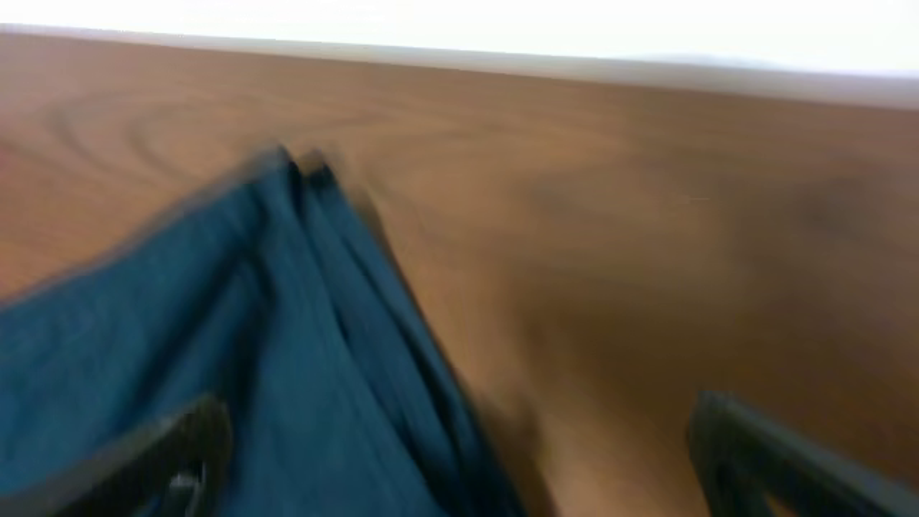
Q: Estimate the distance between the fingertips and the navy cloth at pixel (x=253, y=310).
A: 7.6 in in a straight line.
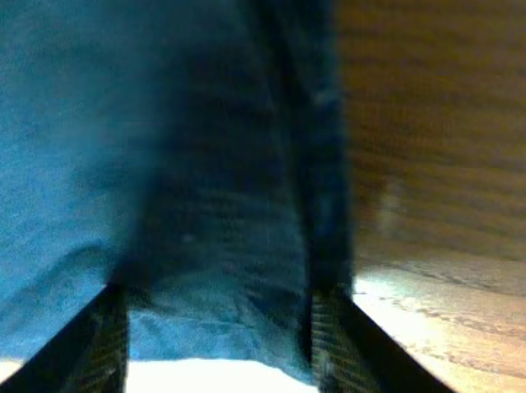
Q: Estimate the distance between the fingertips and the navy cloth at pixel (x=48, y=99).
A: 2.3 in in a straight line.
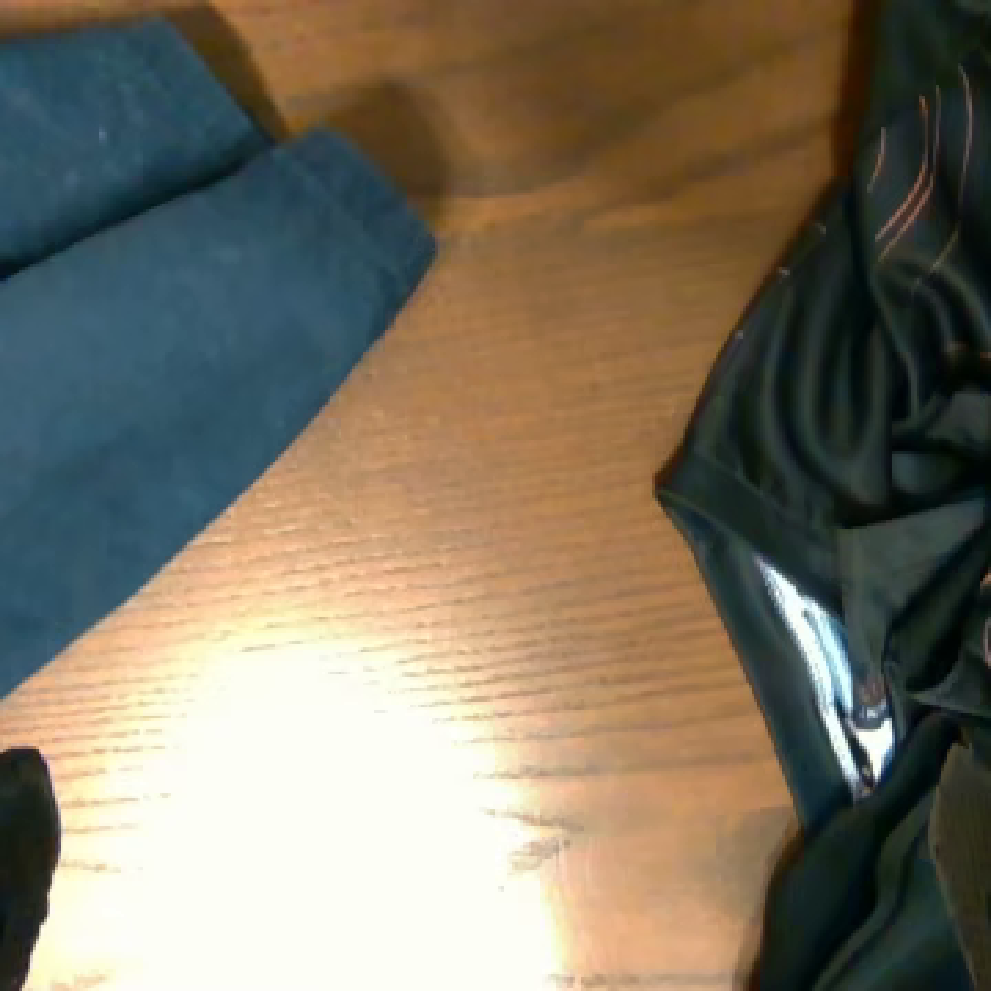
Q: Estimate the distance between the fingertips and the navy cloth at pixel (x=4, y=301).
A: 8.7 in in a straight line.
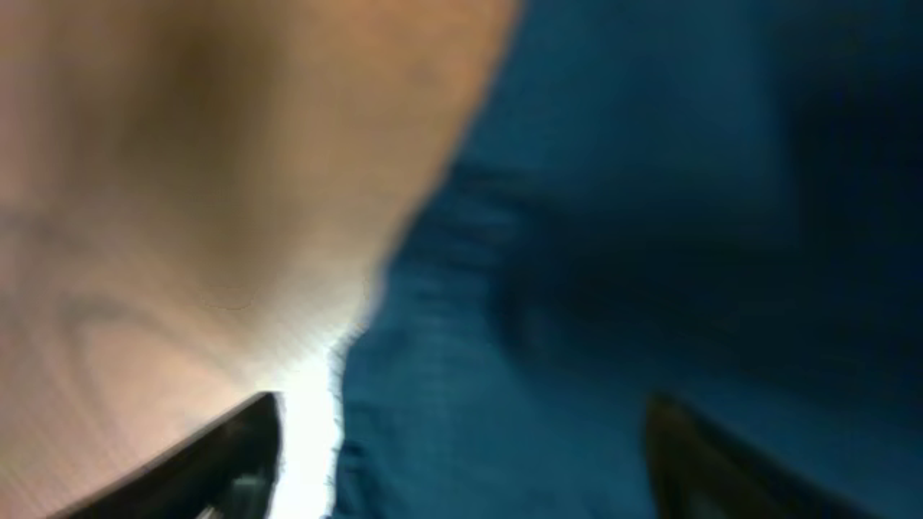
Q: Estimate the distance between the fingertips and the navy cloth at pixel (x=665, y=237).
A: 6.0 in in a straight line.
